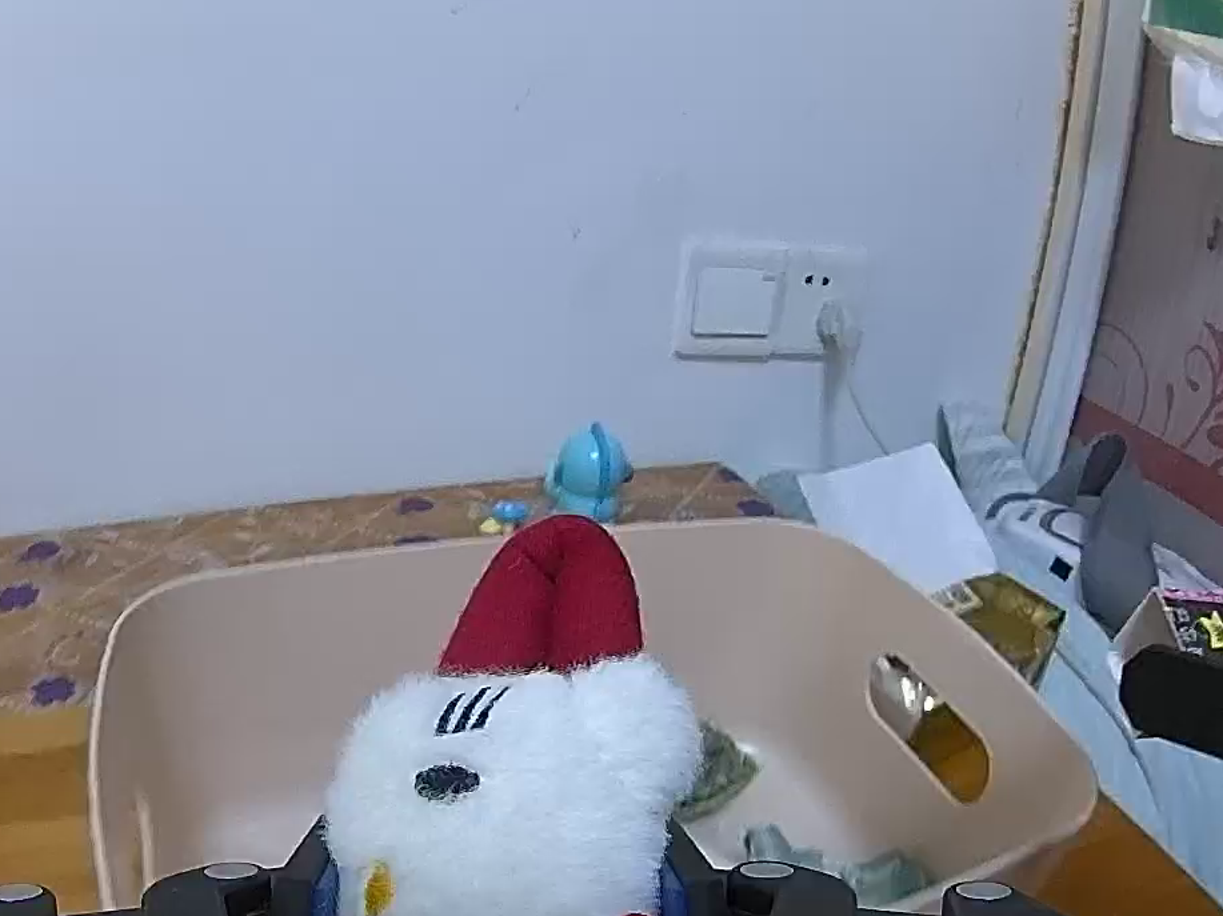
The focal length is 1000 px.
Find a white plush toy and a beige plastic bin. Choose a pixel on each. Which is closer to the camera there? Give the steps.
White plush toy: pixel (499, 800), depth ≈ 11.5 cm
Beige plastic bin: pixel (232, 686), depth ≈ 35.4 cm
Compare the depths: 11.5 < 35.4
Closer: white plush toy
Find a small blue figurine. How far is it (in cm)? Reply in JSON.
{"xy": [587, 476], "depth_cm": 60.7}
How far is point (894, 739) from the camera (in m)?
0.370
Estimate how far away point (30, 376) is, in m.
0.544
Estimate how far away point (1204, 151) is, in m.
0.603
